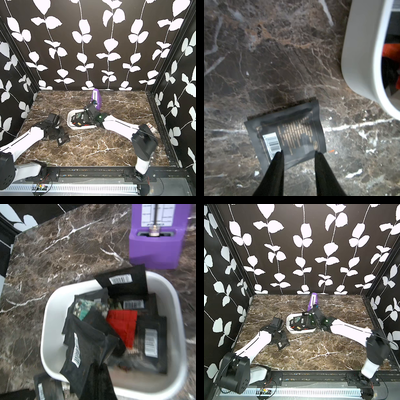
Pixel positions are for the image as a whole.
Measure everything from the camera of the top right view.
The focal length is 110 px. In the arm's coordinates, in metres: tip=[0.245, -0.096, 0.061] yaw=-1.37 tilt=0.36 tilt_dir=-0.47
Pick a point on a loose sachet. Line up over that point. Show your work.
Loose sachet: pixel (291, 130)
Spot straight below the gripper: (294, 131)
Gap right in the image ≈ -0.004 m
Gap up in the image ≈ 0.002 m
Image right, in the arm's axes = (cos(yaw), sin(yaw)) = (cos(-1.37), sin(-1.37)) = (0.199, -0.980)
Image up, in the arm's axes = (-sin(yaw), cos(yaw)) = (0.980, 0.199)
Move = gap right × image right + gap up × image up = -0.004 × (0.199, -0.980) + 0.002 × (0.980, 0.199) = (0.001, 0.004) m
Target = tip + move = (0.245, -0.096) + (0.001, 0.004) = (0.246, -0.092) m
Distance to move = √(0.001² + 0.004²) = 0.004 m
Lined up already (within 0.02 m)? 0.004 < 0.02, so yes
